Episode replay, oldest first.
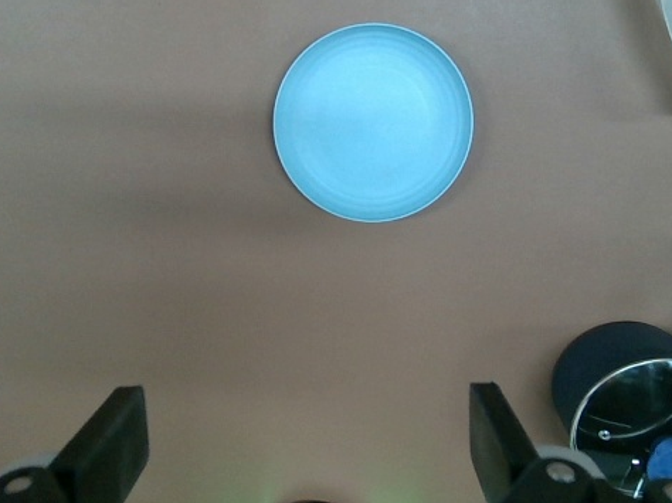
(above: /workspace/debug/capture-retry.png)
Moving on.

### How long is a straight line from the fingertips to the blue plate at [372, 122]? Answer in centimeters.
roughly 42.3 centimetres

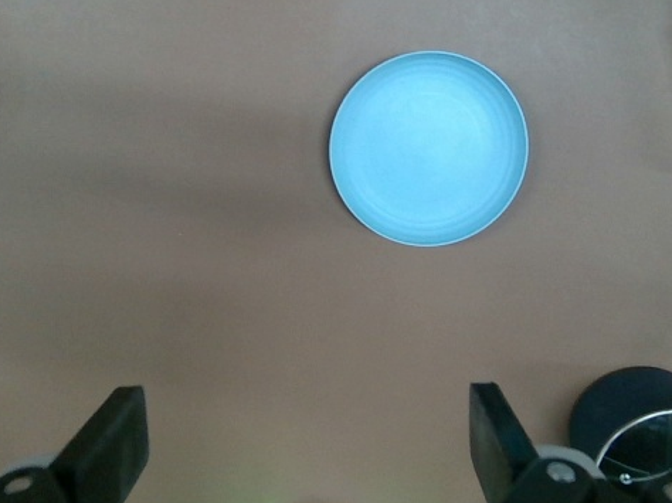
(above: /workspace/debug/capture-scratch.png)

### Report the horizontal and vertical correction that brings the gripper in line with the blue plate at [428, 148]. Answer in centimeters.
10.0 centimetres to the right, 5.8 centimetres up

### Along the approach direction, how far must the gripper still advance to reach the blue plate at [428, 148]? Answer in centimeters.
roughly 41.5 centimetres

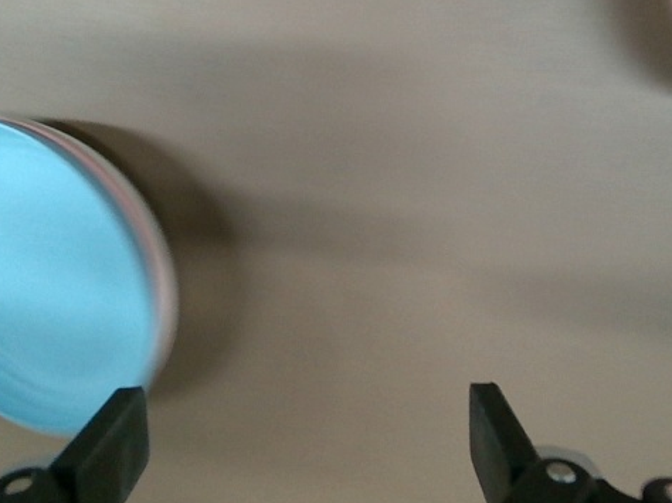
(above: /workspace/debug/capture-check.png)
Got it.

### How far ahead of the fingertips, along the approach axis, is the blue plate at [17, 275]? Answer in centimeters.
roughly 20.3 centimetres

